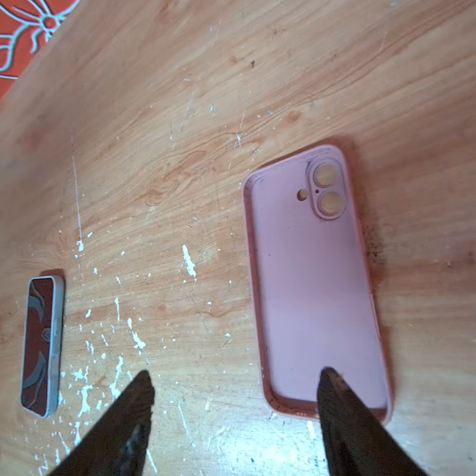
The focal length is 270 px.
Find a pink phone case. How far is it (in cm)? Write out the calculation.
Position in the image: (310, 280)
Endpoints: (253, 301), (369, 281)
Apparent span = √((369 − 253)² + (301 − 281)²) = 118 px
Real span ≈ 7.4 cm
Depth = focal length × real span / apparent span = 270 × 7.4 / 118 = 16.9 cm
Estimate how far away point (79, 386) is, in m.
0.288
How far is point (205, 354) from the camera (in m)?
0.206
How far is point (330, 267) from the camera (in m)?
0.164
